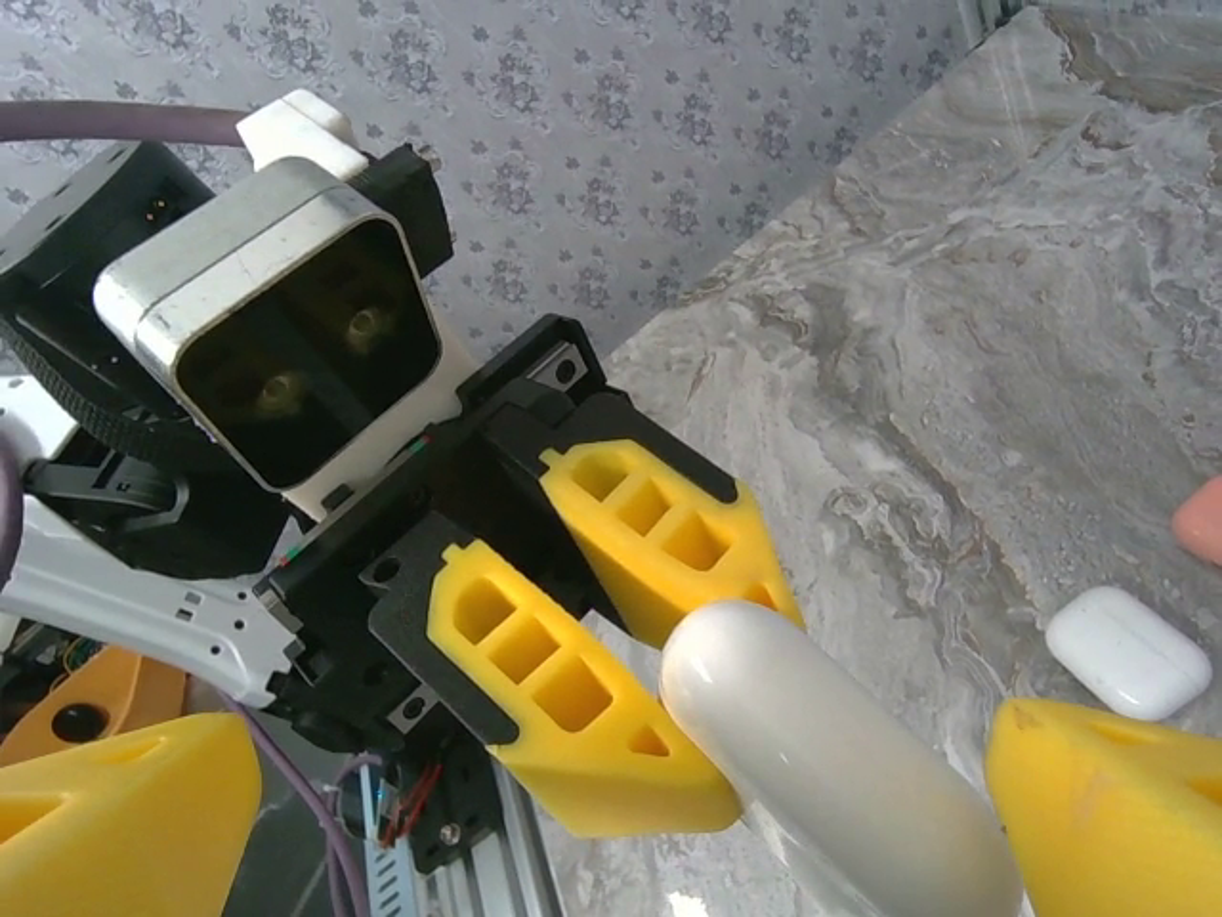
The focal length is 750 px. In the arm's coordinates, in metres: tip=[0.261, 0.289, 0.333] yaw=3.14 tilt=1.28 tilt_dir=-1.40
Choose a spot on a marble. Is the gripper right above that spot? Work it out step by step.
Marble: pixel (917, 440)
Spot straight below the gripper: (714, 805)
Error right in the image: about 0.042 m
Error up in the image: about 0.296 m
Image right, in the arm's axes = (cos(yaw), sin(yaw)) = (cos(3.14), sin(3.14)) = (-1.000, 0.002)
Image up, in the arm's axes = (-sin(yaw), cos(yaw)) = (-0.002, -1.000)
Move = error right * image right + error up * image up = 0.042 * (-1.000, 0.002) + 0.296 * (-0.002, -1.000) = (-0.043, -0.296) m
New position = tip + move = (0.261, 0.289) + (-0.043, -0.296) = (0.218, -0.007) m
Length of the move = sqrt((-0.043)^2 + (-0.296)^2) = 0.299 m
Lined up (within 0.02 m)? 0.299 >= 0.02, so no
